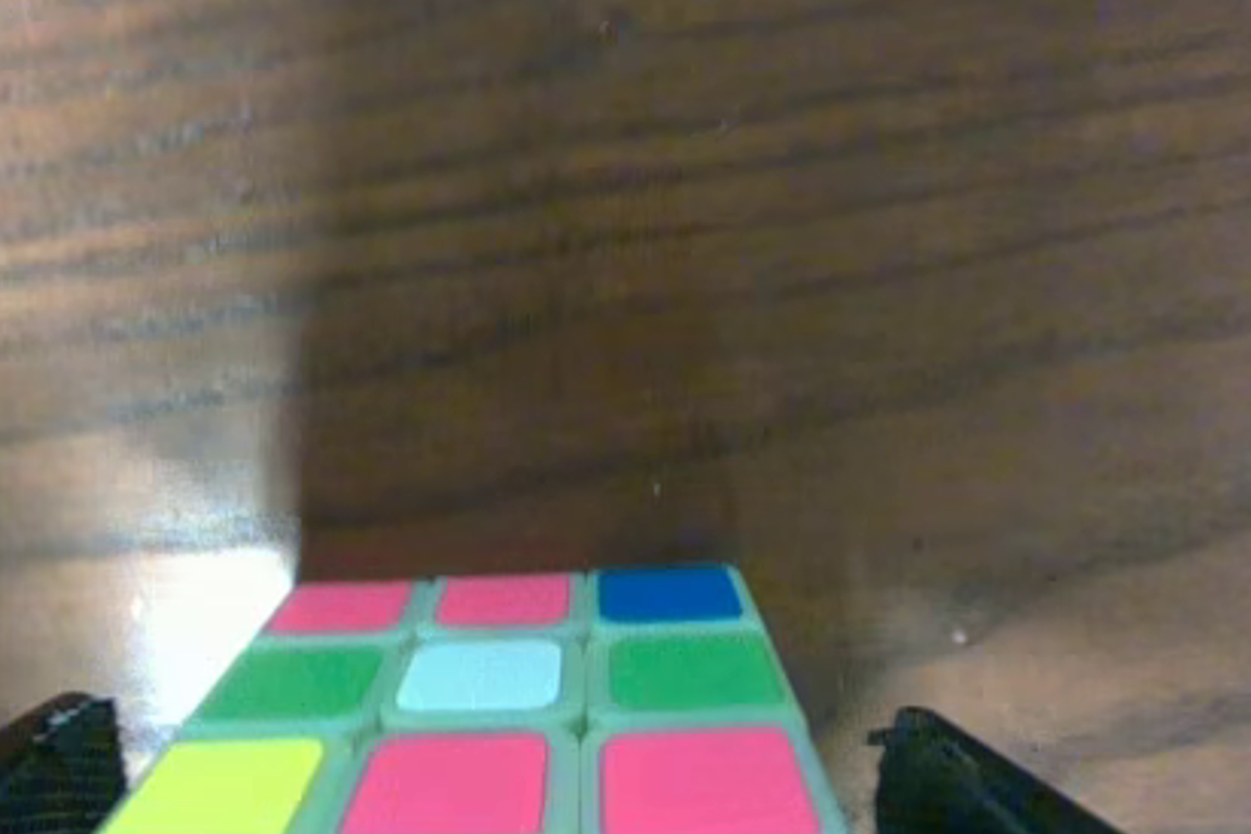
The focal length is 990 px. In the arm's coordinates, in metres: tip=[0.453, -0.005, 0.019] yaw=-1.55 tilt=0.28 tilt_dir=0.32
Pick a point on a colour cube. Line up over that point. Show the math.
Colour cube: at (485, 777)
Spot straight below the gripper: (508, 654)
Gap right in the picture ≈ 0.001 m
Gap up in the picture ≈ 0.011 m, ignoring height (the point only appears below the landing spot because of the viewpoint)
Picture right, in the arm's axes = (cos(yaw), sin(yaw)) = (cos(-1.55), sin(-1.55)) = (0.021, -1.000)
Picture up, in the arm's axes = (-sin(yaw), cos(yaw)) = (1.000, 0.021)
Move = gap right × picture right + gap up × picture up = 0.001 × (0.021, -1.000) + 0.011 × (1.000, 0.021) = (0.011, -0.001) m
Goal = tip + move = (0.453, -0.005) + (0.011, -0.001) = (0.464, -0.006) m
Distance to move = √(0.011² + (-0.001)²) = 0.011 m
Lined up to begin with (within 0.02 m)? 0.011 < 0.02, so yes
